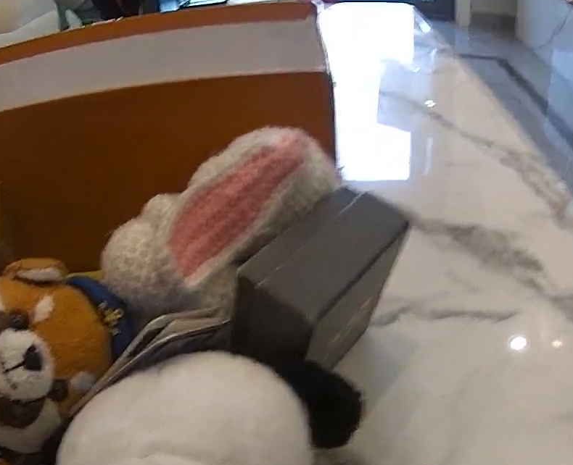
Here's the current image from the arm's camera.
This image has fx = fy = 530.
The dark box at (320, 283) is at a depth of 19.0 cm.
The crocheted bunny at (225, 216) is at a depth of 20.6 cm.
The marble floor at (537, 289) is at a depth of 28.7 cm.
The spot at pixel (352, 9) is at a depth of 96.0 cm.
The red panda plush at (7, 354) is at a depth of 17.4 cm.
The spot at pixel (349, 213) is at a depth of 22.1 cm.
